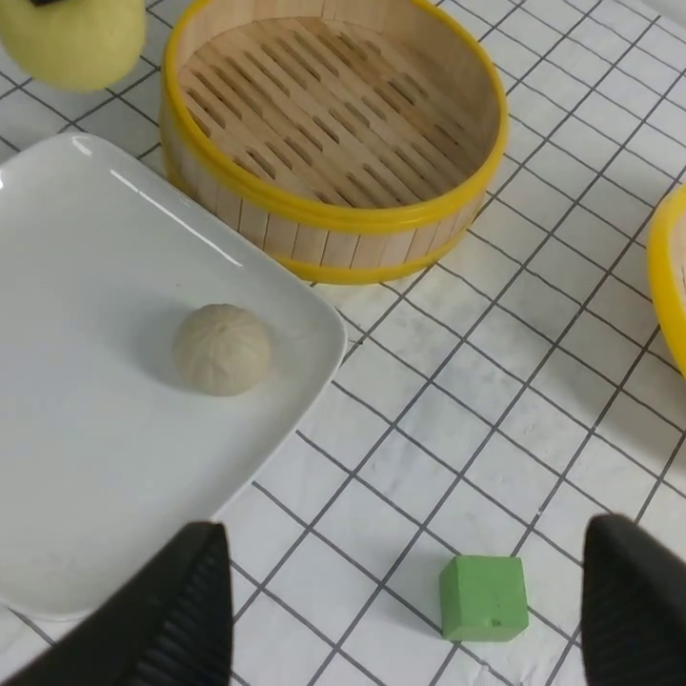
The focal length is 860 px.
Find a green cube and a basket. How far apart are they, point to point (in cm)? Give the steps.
Green cube: pixel (485, 606), depth ≈ 41.6 cm
Basket: pixel (336, 106), depth ≈ 59.1 cm
Gap in the image plane ≈ 30.2 cm
Depth gap = 59.1 - 41.6 = 17.5 cm
Distance = sqrt(gap in the image plane^2 + depth gap^2) = sqrt(30.2^2 + 17.5^2) = 34.9 cm
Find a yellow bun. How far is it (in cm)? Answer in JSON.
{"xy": [70, 39], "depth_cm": 36.2}
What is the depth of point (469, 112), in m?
0.600
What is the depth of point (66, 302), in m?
0.493
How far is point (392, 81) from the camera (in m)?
0.616
